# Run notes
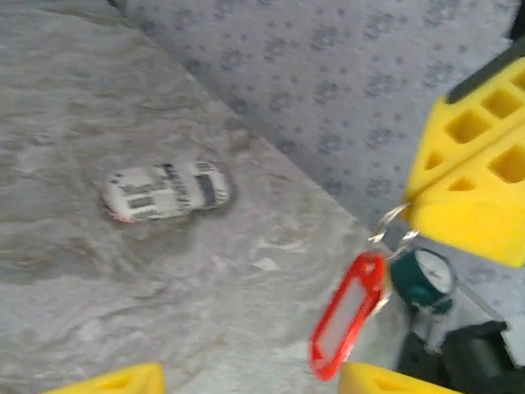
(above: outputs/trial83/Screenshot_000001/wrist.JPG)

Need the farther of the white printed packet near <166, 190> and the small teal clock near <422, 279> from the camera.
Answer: the small teal clock
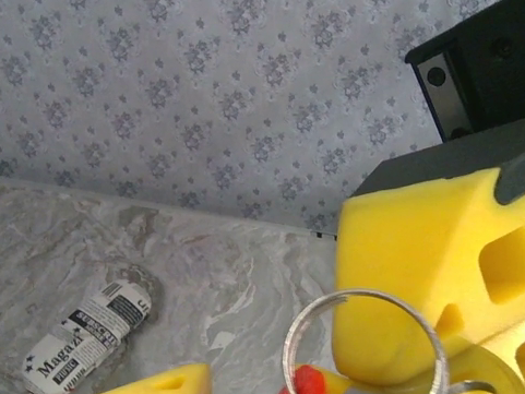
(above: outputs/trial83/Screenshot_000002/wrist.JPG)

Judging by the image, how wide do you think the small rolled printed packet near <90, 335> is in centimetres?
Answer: 6.0 cm
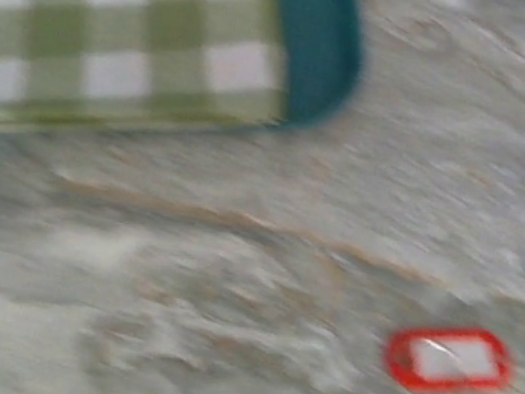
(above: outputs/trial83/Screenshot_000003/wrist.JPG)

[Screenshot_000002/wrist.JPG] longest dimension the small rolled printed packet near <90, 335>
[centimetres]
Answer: 15.9 cm
